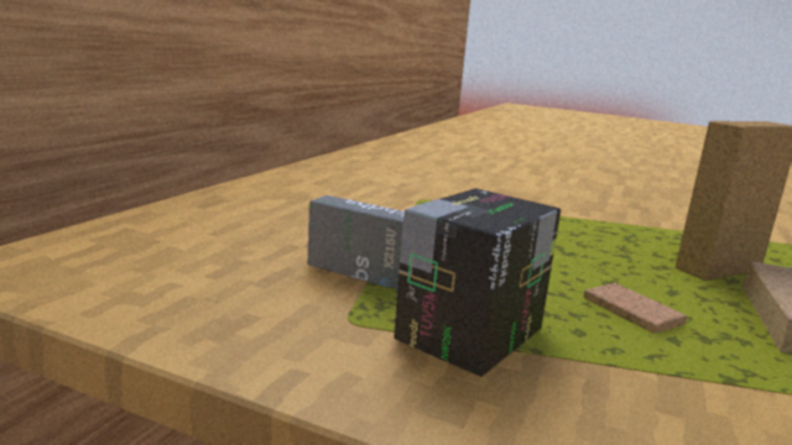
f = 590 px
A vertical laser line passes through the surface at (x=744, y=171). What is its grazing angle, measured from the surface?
0°

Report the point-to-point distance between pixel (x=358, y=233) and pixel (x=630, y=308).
166 mm

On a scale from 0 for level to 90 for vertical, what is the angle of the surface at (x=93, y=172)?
90°

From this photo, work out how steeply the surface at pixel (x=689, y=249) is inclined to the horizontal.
90°

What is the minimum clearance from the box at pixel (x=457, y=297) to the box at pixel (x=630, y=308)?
56 mm

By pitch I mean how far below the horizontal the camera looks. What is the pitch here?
17°

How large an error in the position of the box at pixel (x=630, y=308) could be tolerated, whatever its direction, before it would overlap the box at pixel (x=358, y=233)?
106 mm

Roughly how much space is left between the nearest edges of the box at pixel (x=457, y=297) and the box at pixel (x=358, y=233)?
33 mm

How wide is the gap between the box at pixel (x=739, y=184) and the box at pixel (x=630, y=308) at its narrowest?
79 mm

